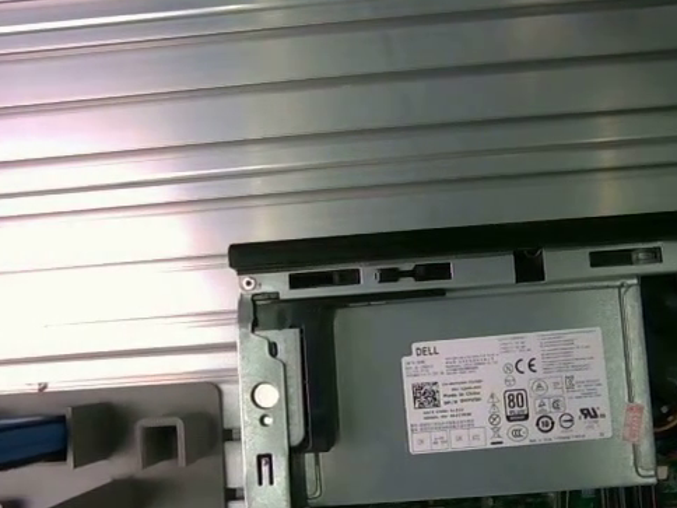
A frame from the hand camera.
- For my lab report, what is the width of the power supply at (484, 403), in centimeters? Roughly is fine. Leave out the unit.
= 8
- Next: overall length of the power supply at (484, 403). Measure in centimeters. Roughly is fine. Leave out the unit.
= 12
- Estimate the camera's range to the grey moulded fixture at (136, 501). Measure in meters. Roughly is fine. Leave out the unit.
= 0.37
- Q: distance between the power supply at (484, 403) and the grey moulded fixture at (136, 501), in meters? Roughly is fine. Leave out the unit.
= 0.27
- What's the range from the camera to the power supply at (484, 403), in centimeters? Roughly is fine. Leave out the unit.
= 21
